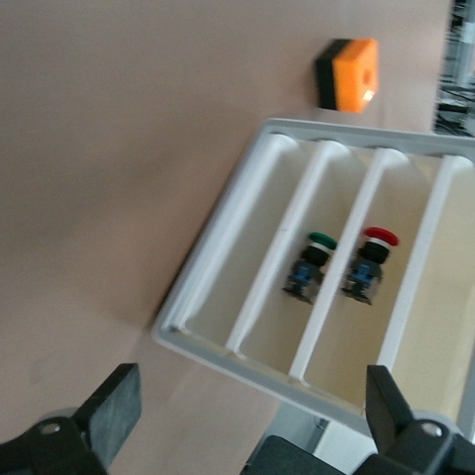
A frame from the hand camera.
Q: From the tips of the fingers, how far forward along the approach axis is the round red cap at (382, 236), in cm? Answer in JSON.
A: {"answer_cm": 24.9}
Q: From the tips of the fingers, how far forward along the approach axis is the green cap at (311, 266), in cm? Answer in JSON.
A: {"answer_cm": 27.4}
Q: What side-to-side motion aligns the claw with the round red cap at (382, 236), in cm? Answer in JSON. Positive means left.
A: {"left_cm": -12.2}
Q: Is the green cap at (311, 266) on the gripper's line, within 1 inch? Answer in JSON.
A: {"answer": false}
